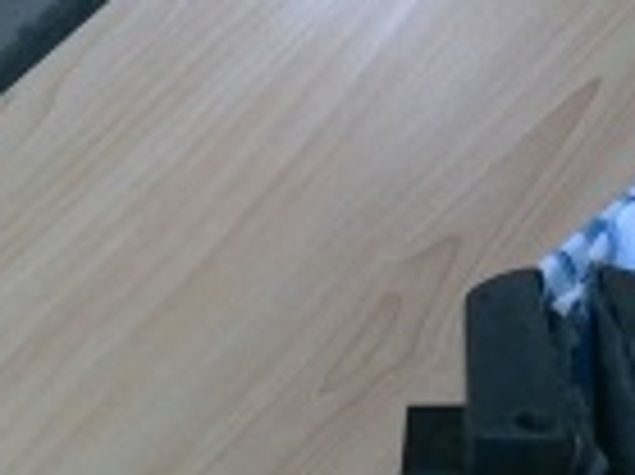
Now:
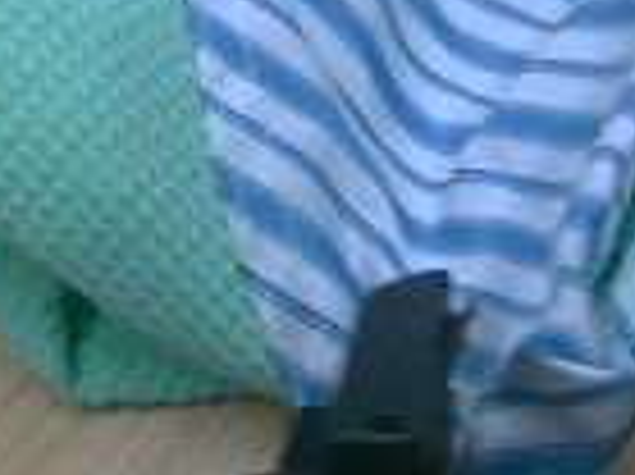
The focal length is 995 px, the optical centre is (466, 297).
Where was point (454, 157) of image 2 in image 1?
out of view
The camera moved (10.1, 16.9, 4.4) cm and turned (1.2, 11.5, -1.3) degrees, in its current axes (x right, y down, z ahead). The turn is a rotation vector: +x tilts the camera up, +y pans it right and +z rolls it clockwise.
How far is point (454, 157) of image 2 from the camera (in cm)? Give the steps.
Match in image 1: out of view, so can't triangulate
Depth by eye ≈ 12.5 cm
